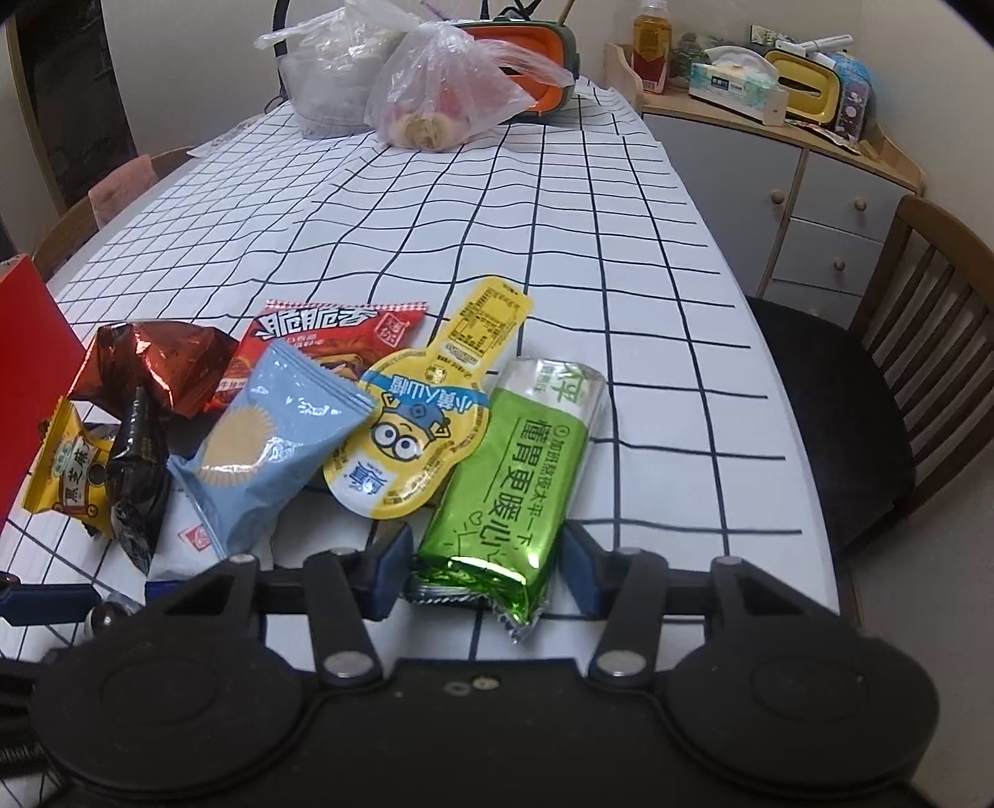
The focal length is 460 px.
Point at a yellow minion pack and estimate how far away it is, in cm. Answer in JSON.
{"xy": [410, 436], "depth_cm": 16.8}
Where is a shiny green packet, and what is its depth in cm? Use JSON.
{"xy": [515, 473], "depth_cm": 14.6}
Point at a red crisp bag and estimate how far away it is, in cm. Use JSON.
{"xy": [323, 335], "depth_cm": 21.2}
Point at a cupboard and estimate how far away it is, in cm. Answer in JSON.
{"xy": [807, 199], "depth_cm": 58.2}
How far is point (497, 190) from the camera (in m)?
0.367
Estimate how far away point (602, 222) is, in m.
0.324
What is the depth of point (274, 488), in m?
0.150
